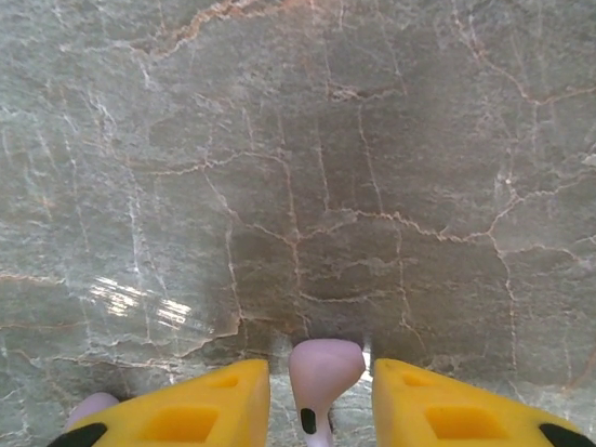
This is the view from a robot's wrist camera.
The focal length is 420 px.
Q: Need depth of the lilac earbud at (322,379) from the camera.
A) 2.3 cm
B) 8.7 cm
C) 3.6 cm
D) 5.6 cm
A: B
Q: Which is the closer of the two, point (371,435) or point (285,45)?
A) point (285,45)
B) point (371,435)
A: A
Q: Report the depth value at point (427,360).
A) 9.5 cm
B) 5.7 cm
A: A
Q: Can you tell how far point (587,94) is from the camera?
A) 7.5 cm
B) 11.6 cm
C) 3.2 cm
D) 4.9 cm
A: A
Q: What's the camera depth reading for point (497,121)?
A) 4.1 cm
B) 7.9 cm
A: B
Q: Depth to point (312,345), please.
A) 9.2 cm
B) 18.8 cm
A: A
